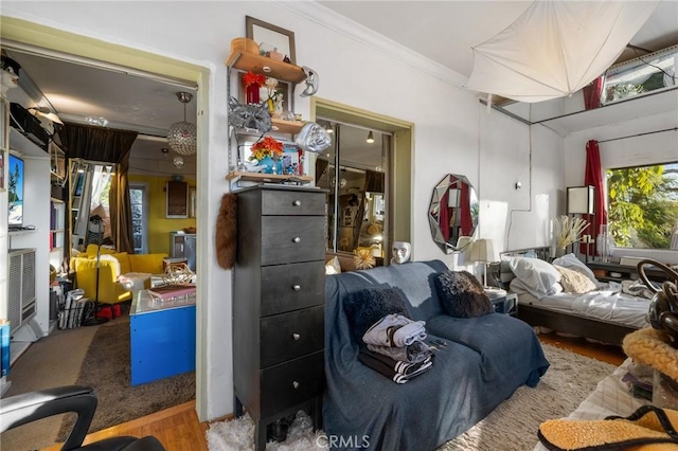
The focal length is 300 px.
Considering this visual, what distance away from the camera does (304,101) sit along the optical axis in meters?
2.24

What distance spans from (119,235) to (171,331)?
3.91 meters

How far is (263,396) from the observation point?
5.05 ft

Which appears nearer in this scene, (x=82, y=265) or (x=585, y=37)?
(x=585, y=37)

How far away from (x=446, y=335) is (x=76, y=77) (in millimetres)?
4159

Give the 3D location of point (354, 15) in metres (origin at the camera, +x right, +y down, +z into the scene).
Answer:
(0.12, -1.63, 2.36)

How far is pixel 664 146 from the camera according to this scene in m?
4.27

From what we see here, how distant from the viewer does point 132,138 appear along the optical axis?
493 centimetres

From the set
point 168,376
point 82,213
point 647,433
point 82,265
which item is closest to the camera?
point 647,433

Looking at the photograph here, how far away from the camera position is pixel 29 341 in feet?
10.3

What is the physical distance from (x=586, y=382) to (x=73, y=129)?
672 centimetres

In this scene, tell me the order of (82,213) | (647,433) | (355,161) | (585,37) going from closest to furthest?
(647,433) → (585,37) → (355,161) → (82,213)

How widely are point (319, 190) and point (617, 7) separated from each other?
194 centimetres

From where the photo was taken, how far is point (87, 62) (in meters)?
1.77

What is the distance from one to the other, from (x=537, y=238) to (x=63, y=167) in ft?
23.0

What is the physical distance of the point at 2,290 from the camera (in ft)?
7.46

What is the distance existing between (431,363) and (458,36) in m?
2.65

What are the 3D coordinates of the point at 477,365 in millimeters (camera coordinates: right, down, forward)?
(837, 850, 1846)

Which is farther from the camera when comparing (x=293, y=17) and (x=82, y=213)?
(x=82, y=213)

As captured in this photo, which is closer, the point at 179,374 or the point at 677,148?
the point at 179,374

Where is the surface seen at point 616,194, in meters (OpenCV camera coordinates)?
(4.38, -0.49, 4.82)

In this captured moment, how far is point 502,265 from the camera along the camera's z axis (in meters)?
3.77

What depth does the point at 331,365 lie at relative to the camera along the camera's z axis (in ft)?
5.80
